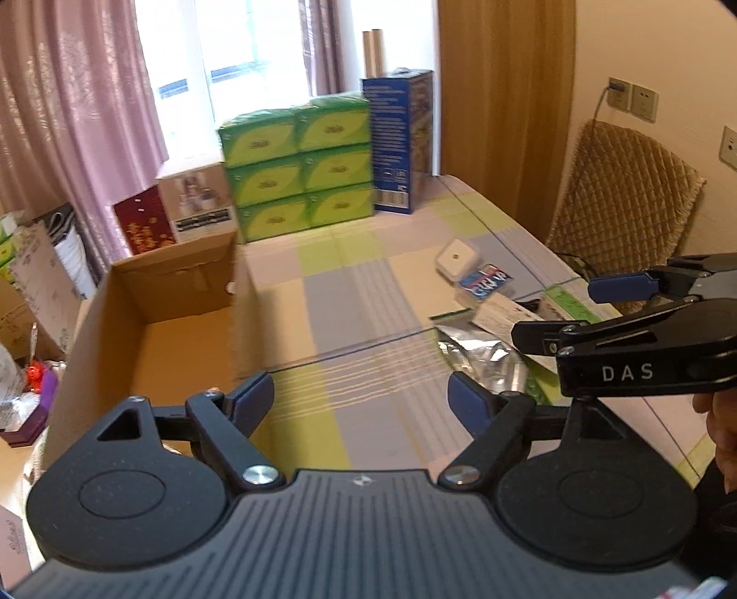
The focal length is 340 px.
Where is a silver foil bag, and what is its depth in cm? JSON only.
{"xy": [479, 355], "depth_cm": 36.5}
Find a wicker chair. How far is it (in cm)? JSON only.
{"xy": [622, 194], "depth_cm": 70.0}
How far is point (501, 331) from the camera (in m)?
0.36
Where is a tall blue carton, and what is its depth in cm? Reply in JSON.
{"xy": [399, 143], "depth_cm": 59.6}
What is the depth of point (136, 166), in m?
1.22
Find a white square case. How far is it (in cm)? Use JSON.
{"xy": [456, 261], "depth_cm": 50.5}
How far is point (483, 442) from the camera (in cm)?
7.1
